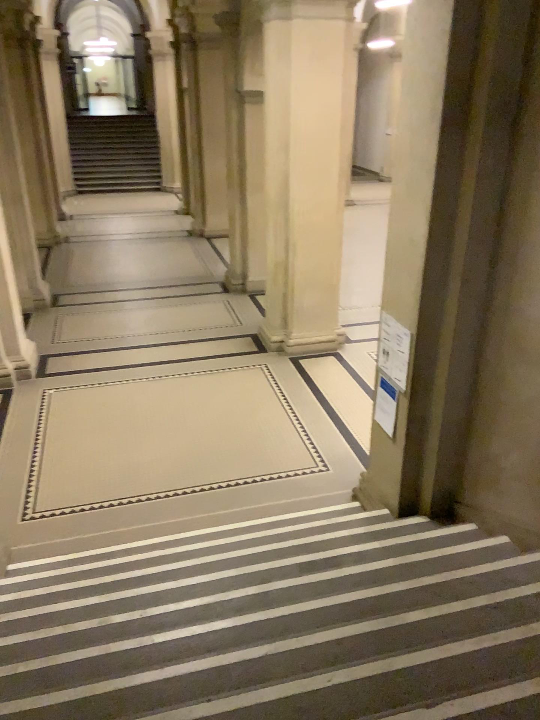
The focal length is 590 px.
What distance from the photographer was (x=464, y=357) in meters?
3.75

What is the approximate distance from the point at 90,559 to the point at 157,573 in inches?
27.4

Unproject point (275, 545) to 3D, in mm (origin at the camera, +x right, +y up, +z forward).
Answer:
(46, -1299, 3984)

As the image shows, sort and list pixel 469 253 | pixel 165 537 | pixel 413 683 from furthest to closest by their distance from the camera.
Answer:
1. pixel 165 537
2. pixel 469 253
3. pixel 413 683

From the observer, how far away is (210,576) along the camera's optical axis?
352 cm

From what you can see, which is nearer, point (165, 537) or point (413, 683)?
point (413, 683)

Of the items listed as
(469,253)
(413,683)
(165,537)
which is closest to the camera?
(413,683)

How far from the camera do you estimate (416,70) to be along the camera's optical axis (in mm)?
3418

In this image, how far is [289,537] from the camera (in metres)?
4.14

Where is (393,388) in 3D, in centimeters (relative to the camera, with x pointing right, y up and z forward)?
(87, -25, 413)

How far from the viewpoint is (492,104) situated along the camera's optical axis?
3.16 metres

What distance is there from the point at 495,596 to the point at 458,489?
51.8 inches

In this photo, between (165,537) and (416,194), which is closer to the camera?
(416,194)

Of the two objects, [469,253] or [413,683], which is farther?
[469,253]

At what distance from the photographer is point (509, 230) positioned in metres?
3.31

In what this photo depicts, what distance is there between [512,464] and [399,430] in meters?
0.90

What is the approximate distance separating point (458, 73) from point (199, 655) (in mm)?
3166

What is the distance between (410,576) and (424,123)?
256cm

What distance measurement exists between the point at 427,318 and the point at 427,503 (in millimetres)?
1358

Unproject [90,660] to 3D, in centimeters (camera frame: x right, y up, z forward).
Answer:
(-79, -137, 263)

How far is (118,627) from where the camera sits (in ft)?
9.72

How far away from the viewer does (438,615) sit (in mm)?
2660

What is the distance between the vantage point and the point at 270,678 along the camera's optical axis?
227cm
